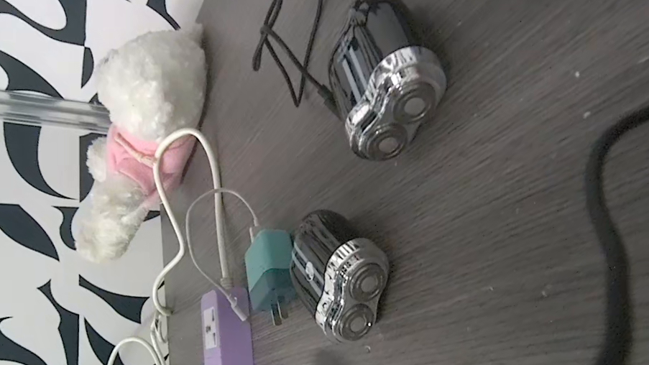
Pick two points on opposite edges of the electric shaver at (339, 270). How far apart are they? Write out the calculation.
True size ≈ 5.1 cm
Edge pixels: (308, 307), (366, 239)
Size in the image = √((366 − 308)² + (307 − 239)²) = 89 px
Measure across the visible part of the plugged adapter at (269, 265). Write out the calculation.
True size ≈ 6.7 cm
Edge pixels: (266, 229), (274, 323)
Size in the image = √((274 − 266)² + (323 − 229)²) = 94 px
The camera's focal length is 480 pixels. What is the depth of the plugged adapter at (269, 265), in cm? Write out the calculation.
Depth = focal length × true size ÷ size in the image = 480 × 6.7 ÷ 94 = 34.2 cm
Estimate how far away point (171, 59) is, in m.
0.505
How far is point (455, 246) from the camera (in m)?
0.221
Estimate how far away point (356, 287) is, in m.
0.249
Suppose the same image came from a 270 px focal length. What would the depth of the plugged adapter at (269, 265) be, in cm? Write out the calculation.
Depth = focal length × true size ÷ size in the image = 270 × 6.7 ÷ 94 = 19.2 cm
